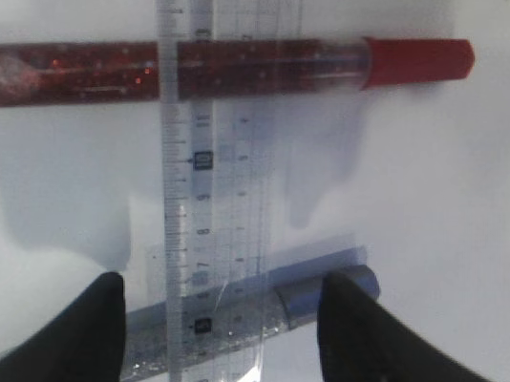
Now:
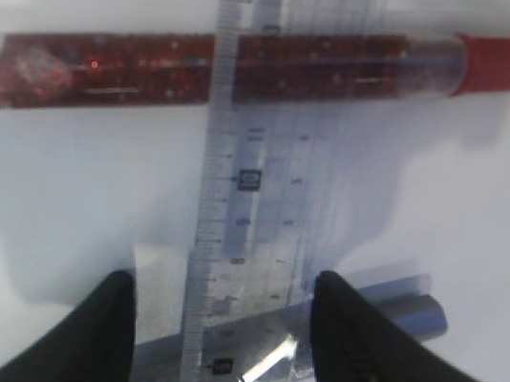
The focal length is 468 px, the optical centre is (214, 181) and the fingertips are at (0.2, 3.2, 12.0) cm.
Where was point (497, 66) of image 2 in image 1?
[397, 63]
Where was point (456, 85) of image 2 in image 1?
[364, 80]
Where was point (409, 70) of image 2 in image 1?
[323, 68]
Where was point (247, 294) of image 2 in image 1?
[216, 260]
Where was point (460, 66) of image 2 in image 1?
[366, 64]
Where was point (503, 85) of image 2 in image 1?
[405, 79]
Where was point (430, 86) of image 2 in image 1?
[342, 82]
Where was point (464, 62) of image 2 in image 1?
[369, 61]
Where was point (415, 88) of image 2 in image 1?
[330, 84]
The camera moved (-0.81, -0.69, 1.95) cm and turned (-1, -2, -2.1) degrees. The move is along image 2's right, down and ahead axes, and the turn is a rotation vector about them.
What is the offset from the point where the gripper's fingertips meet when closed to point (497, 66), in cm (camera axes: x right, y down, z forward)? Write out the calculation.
In image 1: (397, 63)
Lens distortion: small
With the camera's turn undone = (397, 63) rotated by (1, 2, 2.1) degrees = (421, 60)
Disparity in x = 421 - 497 = -76 px
Pixels from centre = 421 - 214 = 207 px
Depth = (focal length * move right - pixels from centre * move ahead) / disparity = (468 * (-0.81) - 207 * 1.95) / (-76) = (-379.08 - 403.65) / (-76) = -782.73 / (-76) = 10.3 cm
Right of the camera = (x - centre x) * depth / focal length = (497 - 214) * 10.3 / 468 = 6.2 cm
Down from the camera = (y - centre y) * depth / focal length = (66 - 181) * 10.3 / 468 = -2.5 cm
From the fingertips = (right, down, depth) - fingertips = (6.2, -2.5, 10.3) - (0.2, 3.2, 12.0) = (6.0, -5.7, -1.7) cm
Would closing now pinch that exact spot? no
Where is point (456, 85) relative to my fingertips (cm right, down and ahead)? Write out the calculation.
In image 1: (364, 80)
Lens distortion: small
With the camera's turn undone = (364, 80) rotated by (1, 2, 2.1) degrees = (387, 76)
Disparity in x = 387 - 456 = -69 px
Pixels from centre = 387 - 214 = 173 px
Depth = (focal length * move right - pixels from centre * move ahead) / disparity = (468 * (-0.81) - 173 * 1.95) / (-69) = (-379.08 - 337.35) / (-69) = -716.43 / (-69) = 10.4 cm
Right of the camera = (x - centre x) * depth / focal length = (456 - 214) * 10.4 / 468 = 5.4 cm
Down from the camera = (y - centre y) * depth / focal length = (85 - 181) * 10.4 / 468 = -2.1 cm
From the fingertips = (right, down, depth) - fingertips = (5.4, -2.1, 10.4) - (0.2, 3.2, 12.0) = (5.2, -5.3, -1.6) cm
Would closing now pinch that exact spot? no
